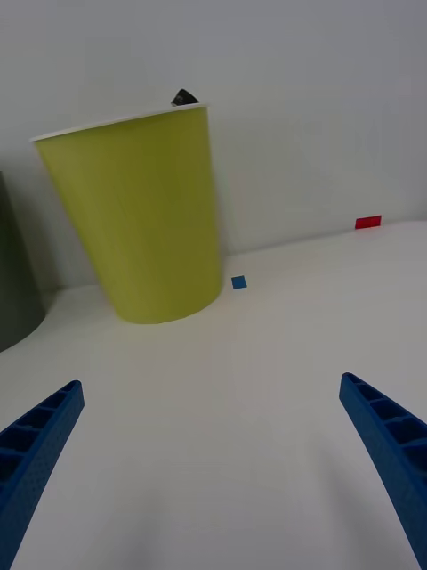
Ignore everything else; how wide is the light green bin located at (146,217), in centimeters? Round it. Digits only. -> 17
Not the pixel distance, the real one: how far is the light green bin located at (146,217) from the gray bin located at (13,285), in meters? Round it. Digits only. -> 0.21
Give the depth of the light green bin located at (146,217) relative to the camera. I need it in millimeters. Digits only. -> 367
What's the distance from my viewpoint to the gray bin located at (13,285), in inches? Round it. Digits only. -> 17
